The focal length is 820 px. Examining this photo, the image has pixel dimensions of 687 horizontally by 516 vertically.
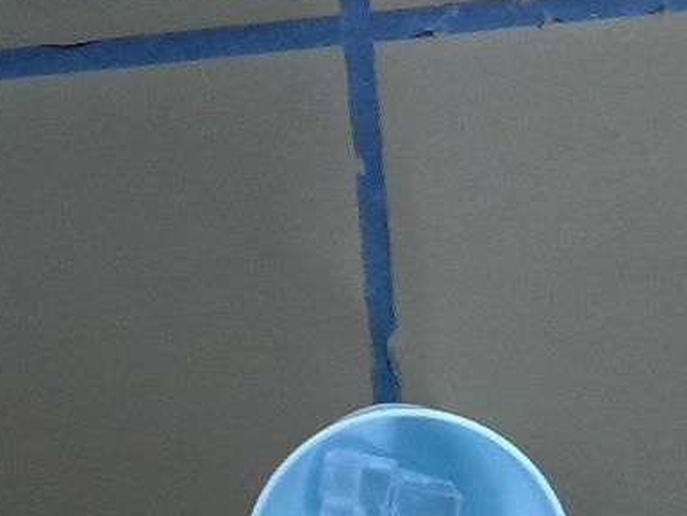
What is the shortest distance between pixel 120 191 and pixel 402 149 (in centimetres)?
9.3

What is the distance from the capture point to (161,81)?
0.897 feet

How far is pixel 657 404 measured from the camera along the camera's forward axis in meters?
0.27

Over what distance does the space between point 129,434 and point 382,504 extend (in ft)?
0.28

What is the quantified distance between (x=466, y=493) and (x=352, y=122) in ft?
0.41

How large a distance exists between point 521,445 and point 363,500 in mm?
56

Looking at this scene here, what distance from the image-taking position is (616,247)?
0.27 m

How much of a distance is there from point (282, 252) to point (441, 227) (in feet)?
0.17

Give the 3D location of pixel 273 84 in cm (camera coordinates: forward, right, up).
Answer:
(27.3, -2.3, 5.6)

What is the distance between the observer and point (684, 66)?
0.27 m

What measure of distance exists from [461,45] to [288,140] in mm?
63

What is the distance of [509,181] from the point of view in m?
0.27

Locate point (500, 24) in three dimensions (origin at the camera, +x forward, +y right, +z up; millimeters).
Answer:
(272, 50, 75)

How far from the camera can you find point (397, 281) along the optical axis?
27.0 cm

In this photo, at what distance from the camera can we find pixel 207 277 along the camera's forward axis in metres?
0.27

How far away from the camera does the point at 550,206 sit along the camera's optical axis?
0.883 feet

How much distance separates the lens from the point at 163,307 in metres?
0.27

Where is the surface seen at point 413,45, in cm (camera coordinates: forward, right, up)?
(27.2, 2.2, 6.8)
